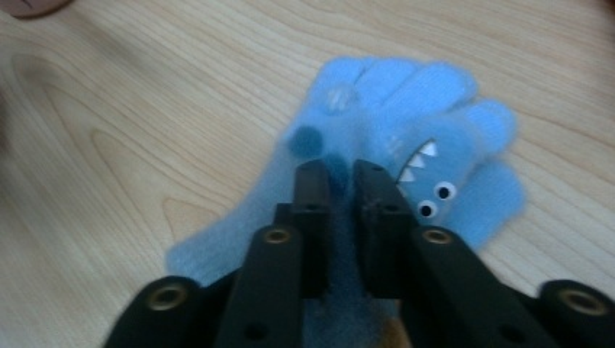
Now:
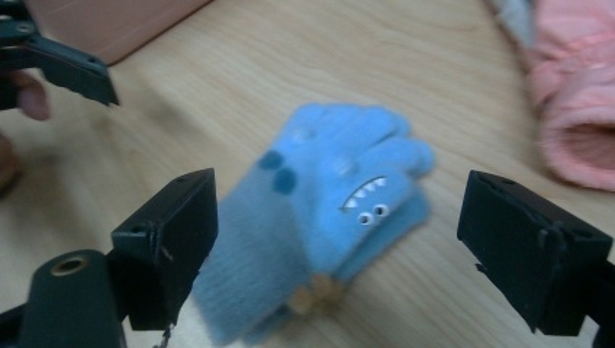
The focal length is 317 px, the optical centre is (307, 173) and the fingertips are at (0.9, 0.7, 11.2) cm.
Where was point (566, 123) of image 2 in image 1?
out of view
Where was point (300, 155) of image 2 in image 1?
[344, 128]
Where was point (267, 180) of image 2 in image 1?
[301, 165]
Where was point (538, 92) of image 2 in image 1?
out of view
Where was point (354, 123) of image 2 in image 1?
[412, 85]
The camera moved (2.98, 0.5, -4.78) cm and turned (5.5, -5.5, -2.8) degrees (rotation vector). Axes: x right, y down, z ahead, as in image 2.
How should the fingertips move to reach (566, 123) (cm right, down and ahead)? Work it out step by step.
Match in image 1: out of view, so can't triangulate
Depth by eye ≈ 12.5 cm
Right of the camera ≈ 10.4 cm
Down from the camera ≈ -2.0 cm
From the fingertips = (right, down, depth) − fingertips = (10.4, -2.0, 12.5) − (0.9, 0.7, 11.2) = (9.5, -2.7, 1.3) cm
Between the fingers? no
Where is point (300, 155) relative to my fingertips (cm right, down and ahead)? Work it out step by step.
Match in image 1: (344, 128)
Lens distortion: small
With the camera's turn undone = (344, 128) rotated by (-5.5, 5.5, 2.8) degrees = (376, 161)
Shift in x = 376 − 300 = 76 px
Pixels from centre = 376 − 307 = 69 px
Depth = (focal length × move right − pixels from centre × move ahead) / shift = (317 × 2.98 − 69 × (-4.78)) / 76 = (944.66 − (-329.82)) / 76 = 1274.48 / 76 = 16.8 cm
Right of the camera = (x − centre x) × depth / focal length = (300 − 307) × 16.8 / 317 = -0.4 cm
Down from the camera = (y − centre y) × depth / focal length = (155 − 173) × 16.8 / 317 = -1.0 cm
From the fingertips = (right, down, depth) − fingertips = (-0.4, -1.0, 16.8) − (0.9, 0.7, 11.2) = (-1.3, -1.7, 5.6) cm
Between the fingers? no
